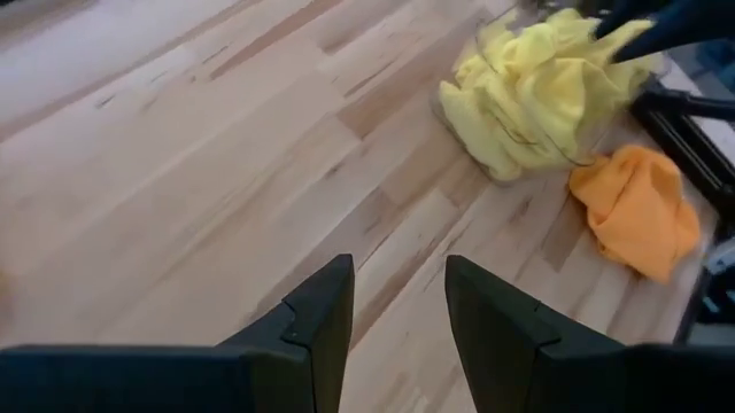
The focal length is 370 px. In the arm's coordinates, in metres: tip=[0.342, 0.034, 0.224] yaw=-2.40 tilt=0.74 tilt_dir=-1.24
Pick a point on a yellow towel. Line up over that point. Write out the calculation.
Yellow towel: pixel (521, 104)
Spot straight below the gripper: (288, 313)
Error right in the image: about 0.201 m
Error up in the image: about 0.199 m
Image right, in the arm's axes = (cos(yaw), sin(yaw)) = (cos(-2.40), sin(-2.40)) = (-0.737, -0.675)
Image up, in the arm's axes = (-sin(yaw), cos(yaw)) = (0.675, -0.737)
Move = error right * image right + error up * image up = 0.201 * (-0.737, -0.675) + 0.199 * (0.675, -0.737) = (-0.014, -0.282) m
Goal = tip + move = (0.342, 0.034) + (-0.014, -0.282) = (0.328, -0.248) m
Length of the move = sqrt((-0.014)^2 + (-0.282)^2) = 0.282 m
Lined up to begin with (within 0.02 m)? 0.282 >= 0.02, so no
